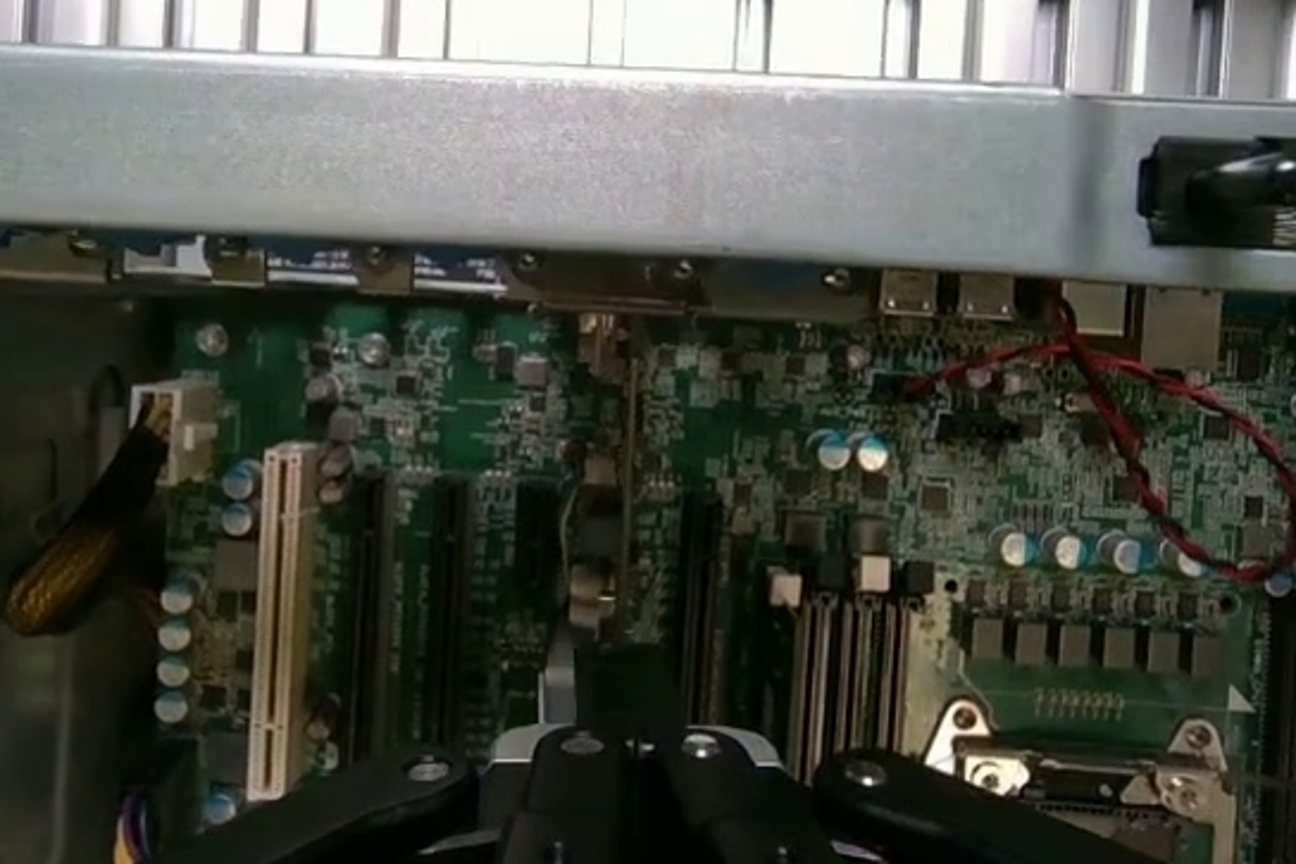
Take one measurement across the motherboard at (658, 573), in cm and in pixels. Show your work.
True size ≈ 27.7 cm
Edges: (167, 549), (1283, 605)
Size in the image = √((1283 - 167)² + (605 - 549)²) = 1117 px
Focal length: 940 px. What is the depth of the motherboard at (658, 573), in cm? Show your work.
Distance = focal length · true size / size in the image = 940 · 27.7 / 1117 = 23.3 cm
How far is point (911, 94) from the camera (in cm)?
8.1
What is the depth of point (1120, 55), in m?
0.25
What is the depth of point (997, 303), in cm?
21.4
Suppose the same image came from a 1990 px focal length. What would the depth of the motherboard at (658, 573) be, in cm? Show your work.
Distance = focal length · true size / size in the image = 1990 · 27.7 / 1117 = 49.3 cm
